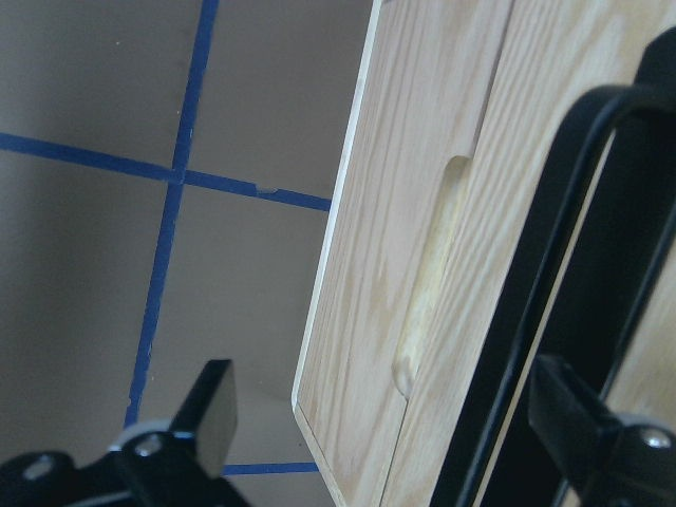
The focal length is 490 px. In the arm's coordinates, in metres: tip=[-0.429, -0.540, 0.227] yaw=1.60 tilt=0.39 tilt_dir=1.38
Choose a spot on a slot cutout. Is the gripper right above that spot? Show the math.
Slot cutout: pixel (429, 286)
Spot straight below the gripper: (252, 224)
Offset right in the image ≈ 0.058 m
Offset up in the image ≈ -0.005 m
Image right, in the arm's axes = (cos(yaw), sin(yaw)) = (cos(1.60), sin(1.60)) = (-0.029, 1.000)
Image up, in the arm's axes = (-sin(yaw), cos(yaw)) = (-1.000, -0.029)
Move = offset right · image right + offset up · image up = 0.058 · (-0.029, 1.000) + (-0.005) · (-1.000, -0.029) = (0.003, 0.058) m
Target = tip + move = (-0.429, -0.540) + (0.003, 0.058) = (-0.426, -0.482) m
Distance to move = √(0.003² + 0.058²) = 0.058 m
Lined up (within 0.02 m)? 0.058 ≥ 0.02, so no
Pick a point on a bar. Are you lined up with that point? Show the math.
Bar: pixel (536, 274)
Spot straight below the gripper: (252, 224)
Offset right in the image ≈ 0.027 m
Offset up in the image ≈ 0.040 m, after correcting for the viewing angle (in raw pixels, the point is below the landing spot)
Image right, in the arm's axes = (cos(yaw), sin(yaw)) = (cos(1.60), sin(1.60)) = (-0.029, 1.000)
Image up, in the arm's axes = (-sin(yaw), cos(yaw)) = (-1.000, -0.029)
Move = offset right · image right + offset up · image up = 0.027 · (-0.029, 1.000) + 0.040 · (-1.000, -0.029) = (-0.041, 0.026) m
Target = tip + move = (-0.429, -0.540) + (-0.041, 0.026) = (-0.470, -0.514) m
Distance to move = √((-0.041)² + 0.026²) = 0.049 m
Lined up (within 0.02 m)? 0.049 ≥ 0.02, so no
